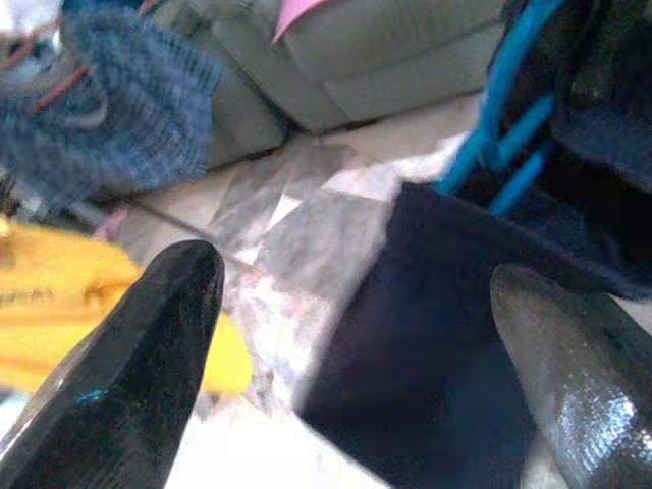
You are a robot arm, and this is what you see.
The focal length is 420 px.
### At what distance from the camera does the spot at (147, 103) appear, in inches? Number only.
30.7

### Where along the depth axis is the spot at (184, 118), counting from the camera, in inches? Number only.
31.7

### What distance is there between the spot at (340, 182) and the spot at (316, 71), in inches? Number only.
11.8

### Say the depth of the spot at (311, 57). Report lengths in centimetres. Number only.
99.8

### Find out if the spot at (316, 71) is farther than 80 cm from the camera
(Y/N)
Y.

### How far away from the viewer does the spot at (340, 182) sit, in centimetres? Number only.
116.4

